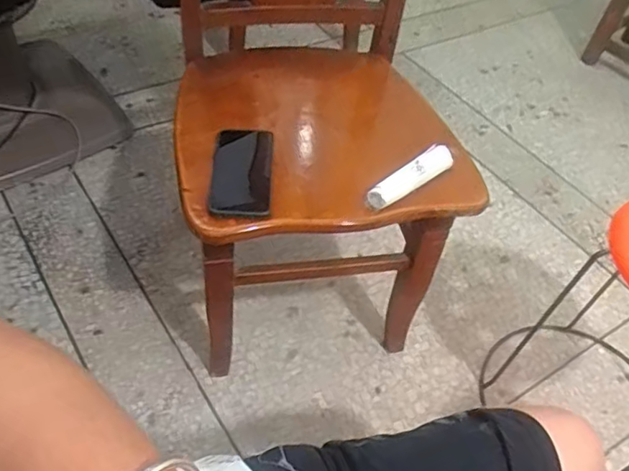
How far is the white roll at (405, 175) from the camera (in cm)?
74.6
